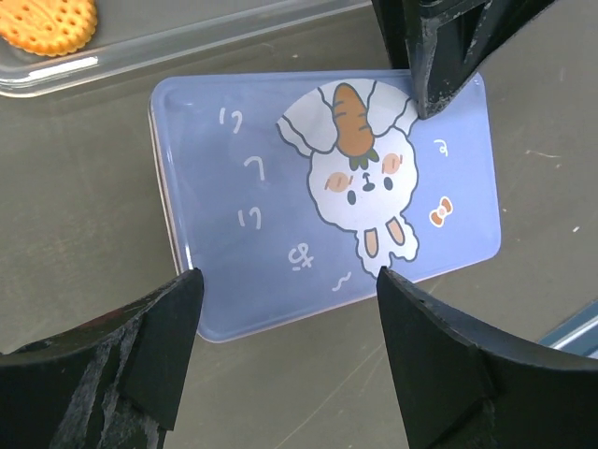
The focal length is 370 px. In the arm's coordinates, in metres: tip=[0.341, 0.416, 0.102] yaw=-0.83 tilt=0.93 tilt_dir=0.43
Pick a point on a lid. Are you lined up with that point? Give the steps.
Lid: pixel (306, 181)
Going straight down, the gripper lands at: (269, 269)
Gap right in the image ≈ 0.017 m
Gap up in the image ≈ 0.043 m
Image right, in the arm's axes = (cos(yaw), sin(yaw)) = (cos(-0.83), sin(-0.83)) = (0.675, -0.738)
Image up, in the arm's axes = (-sin(yaw), cos(yaw)) = (0.738, 0.675)
Move = gap right × image right + gap up × image up = 0.017 × (0.675, -0.738) + 0.043 × (0.738, 0.675) = (0.043, 0.016) m
New position = tip + move = (0.341, 0.416) + (0.043, 0.016) = (0.384, 0.432) m
Distance to move = √(0.043² + 0.016²) = 0.046 m
Lined up (within 0.02 m)? 0.046 ≥ 0.02, so no
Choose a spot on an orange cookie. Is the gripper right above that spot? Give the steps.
Orange cookie: pixel (42, 27)
Going straight down, the gripper lands at: (269, 269)
Gap right in the image ≈ -0.101 m
Gap up in the image ≈ 0.114 m
Image right, in the arm's axes = (cos(yaw), sin(yaw)) = (cos(-0.83), sin(-0.83)) = (0.675, -0.738)
Image up, in the arm's axes = (-sin(yaw), cos(yaw)) = (0.738, 0.675)
Move = gap right × image right + gap up × image up = -0.101 × (0.675, -0.738) + 0.114 × (0.738, 0.675) = (0.016, 0.151) m
New position = tip + move = (0.341, 0.416) + (0.016, 0.151) = (0.357, 0.567) m
Distance to move = √(0.016² + 0.151²) = 0.152 m
Lined up (within 0.02 m)? 0.152 ≥ 0.02, so no
